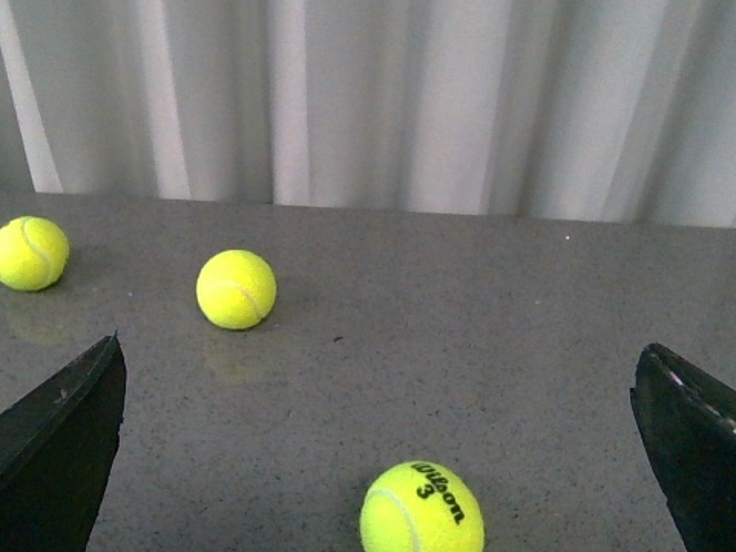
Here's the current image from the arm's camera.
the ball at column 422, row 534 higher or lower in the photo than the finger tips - lower
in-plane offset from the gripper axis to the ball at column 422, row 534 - 4.5 cm to the right, 22.8 cm down
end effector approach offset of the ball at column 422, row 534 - 11.5 cm
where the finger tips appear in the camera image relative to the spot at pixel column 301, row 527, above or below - above
